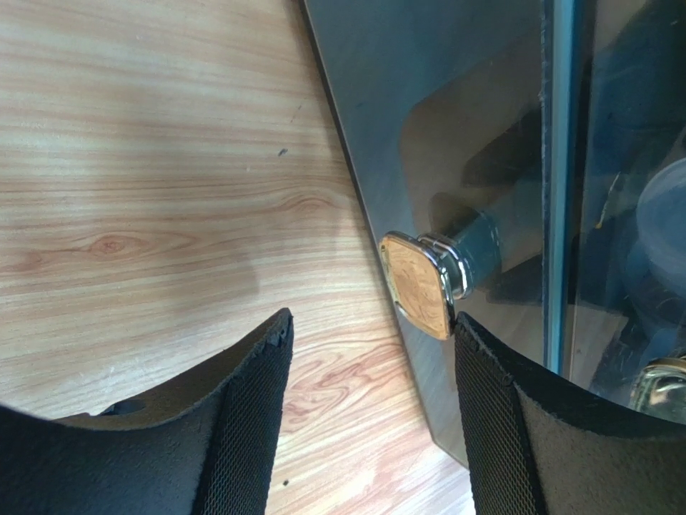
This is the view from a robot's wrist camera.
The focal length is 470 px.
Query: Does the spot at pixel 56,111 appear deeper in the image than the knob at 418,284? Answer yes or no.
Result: no
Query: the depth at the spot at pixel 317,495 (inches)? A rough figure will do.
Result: 9
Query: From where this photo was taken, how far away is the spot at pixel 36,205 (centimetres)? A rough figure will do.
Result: 11
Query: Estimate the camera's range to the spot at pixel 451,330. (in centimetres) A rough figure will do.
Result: 15
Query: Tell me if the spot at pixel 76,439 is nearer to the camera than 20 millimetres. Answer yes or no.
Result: no
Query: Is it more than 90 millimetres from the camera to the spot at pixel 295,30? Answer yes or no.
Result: yes
